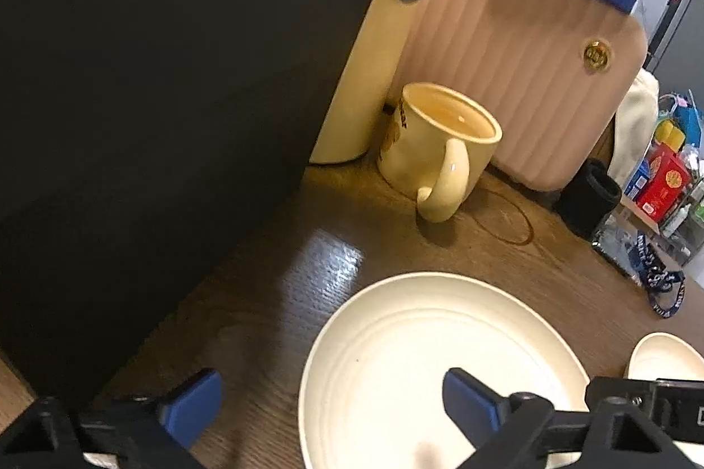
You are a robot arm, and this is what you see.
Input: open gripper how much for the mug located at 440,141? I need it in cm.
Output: 9.1 cm
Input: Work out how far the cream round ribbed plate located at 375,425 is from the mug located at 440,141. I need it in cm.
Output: 22.0 cm
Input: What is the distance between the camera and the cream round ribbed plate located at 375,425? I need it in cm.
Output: 21.7 cm
